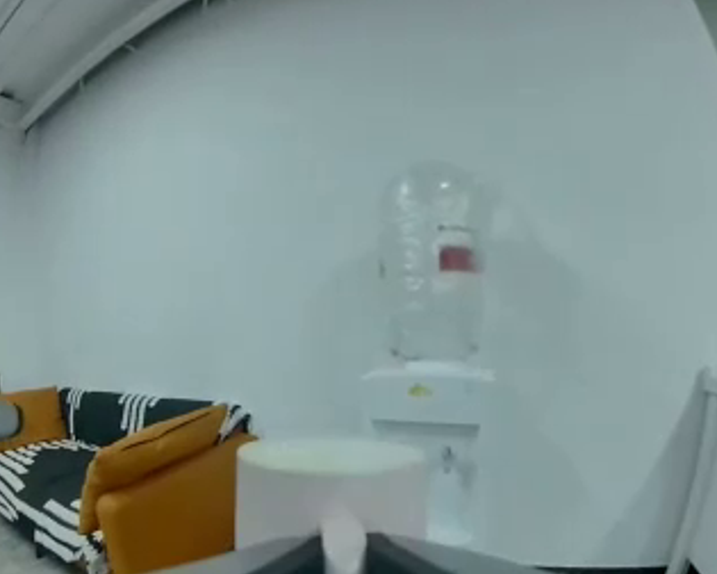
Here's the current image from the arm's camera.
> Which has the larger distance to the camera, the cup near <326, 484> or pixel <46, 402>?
Pixel <46, 402>.
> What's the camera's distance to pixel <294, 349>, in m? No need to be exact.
1.23 meters.
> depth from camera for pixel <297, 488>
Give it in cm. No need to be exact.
10 centimeters.
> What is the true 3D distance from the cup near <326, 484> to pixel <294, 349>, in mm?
1160 millimeters.
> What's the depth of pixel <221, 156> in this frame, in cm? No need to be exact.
144 centimeters.
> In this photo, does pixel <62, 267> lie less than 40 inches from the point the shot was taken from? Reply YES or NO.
NO.
